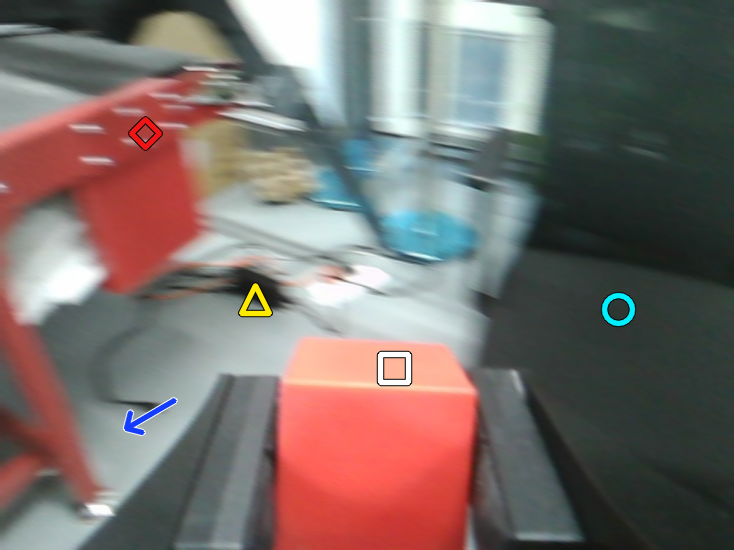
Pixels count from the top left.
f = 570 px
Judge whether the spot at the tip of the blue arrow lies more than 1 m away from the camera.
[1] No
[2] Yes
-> [2] Yes
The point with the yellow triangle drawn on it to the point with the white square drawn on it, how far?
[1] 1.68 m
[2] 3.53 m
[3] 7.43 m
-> [1] 1.68 m
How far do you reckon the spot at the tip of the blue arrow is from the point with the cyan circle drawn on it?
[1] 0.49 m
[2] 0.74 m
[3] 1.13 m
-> [3] 1.13 m
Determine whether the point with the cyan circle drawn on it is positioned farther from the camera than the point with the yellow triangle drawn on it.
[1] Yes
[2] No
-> [2] No
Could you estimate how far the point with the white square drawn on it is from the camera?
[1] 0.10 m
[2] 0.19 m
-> [1] 0.10 m
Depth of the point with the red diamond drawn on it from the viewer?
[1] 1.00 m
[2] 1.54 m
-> [1] 1.00 m
